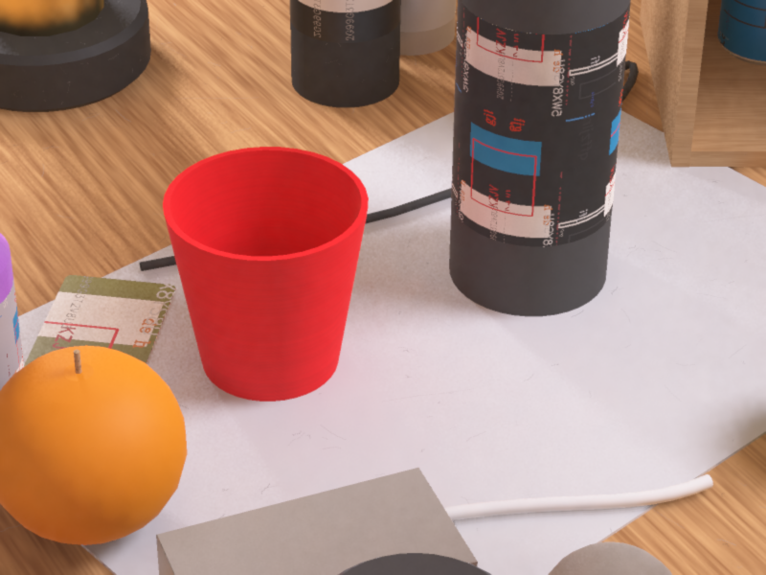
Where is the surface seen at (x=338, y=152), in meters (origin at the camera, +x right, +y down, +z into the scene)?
(-0.023, -0.071, 1.092)

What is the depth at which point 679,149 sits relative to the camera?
107.4 centimetres

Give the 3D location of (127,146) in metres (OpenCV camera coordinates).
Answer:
(-0.134, -0.074, 1.096)

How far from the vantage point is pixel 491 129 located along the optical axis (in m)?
0.923

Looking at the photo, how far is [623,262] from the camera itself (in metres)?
1.011

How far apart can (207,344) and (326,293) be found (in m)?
0.063

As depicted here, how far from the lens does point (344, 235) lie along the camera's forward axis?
2.876 ft

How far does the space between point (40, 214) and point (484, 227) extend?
0.772 feet

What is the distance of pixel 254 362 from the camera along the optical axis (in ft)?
2.969

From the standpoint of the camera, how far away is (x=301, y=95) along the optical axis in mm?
1138

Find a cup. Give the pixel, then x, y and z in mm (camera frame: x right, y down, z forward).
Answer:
(271,300), at (-47, 5, 878)

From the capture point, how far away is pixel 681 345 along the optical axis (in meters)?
0.958

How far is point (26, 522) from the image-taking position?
2.693 ft

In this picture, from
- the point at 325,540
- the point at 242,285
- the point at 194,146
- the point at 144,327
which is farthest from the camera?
the point at 194,146

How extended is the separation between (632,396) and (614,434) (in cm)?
2.9

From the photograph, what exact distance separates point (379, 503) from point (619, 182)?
0.323 metres

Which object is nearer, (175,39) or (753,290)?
(753,290)

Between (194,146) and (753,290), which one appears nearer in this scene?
(753,290)
